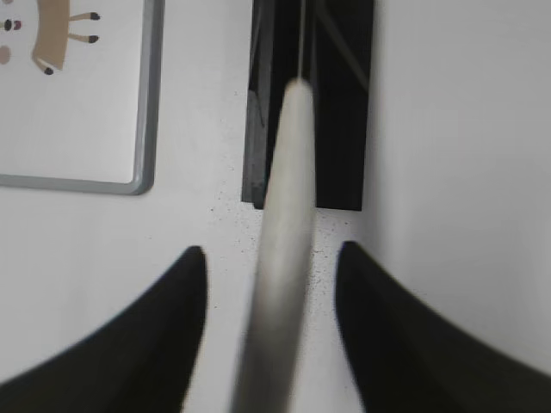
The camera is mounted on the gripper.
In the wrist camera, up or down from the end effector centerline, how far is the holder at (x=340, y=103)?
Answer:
up: 1.3 cm
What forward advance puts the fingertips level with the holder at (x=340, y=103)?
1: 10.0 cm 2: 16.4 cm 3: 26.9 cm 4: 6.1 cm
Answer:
2: 16.4 cm
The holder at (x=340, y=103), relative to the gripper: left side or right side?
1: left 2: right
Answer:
2: right
